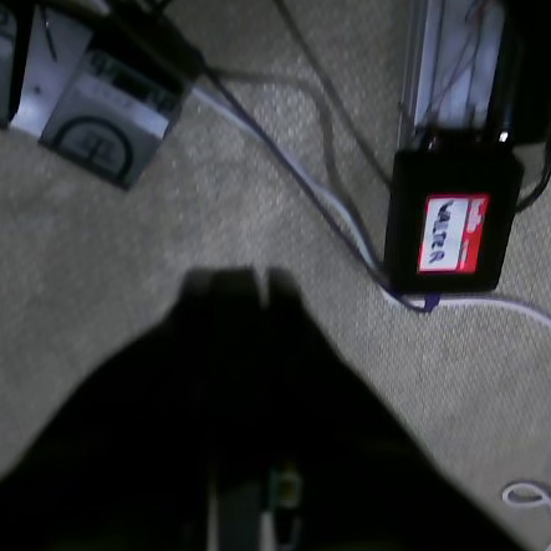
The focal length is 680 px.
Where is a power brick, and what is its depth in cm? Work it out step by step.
Location: (454, 229)
Endpoints: (446, 294), (460, 144)
Size in pixels = sqrt((460 - 446)**2 + (294 - 144)**2) = 151 px
Actual size ~ 13.6 cm
Depth = focal length * actual size / size in pixels = 680 * 13.6 / 151 = 61.2 cm
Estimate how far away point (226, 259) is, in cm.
72.2
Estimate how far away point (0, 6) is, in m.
0.54
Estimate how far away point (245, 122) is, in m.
0.62
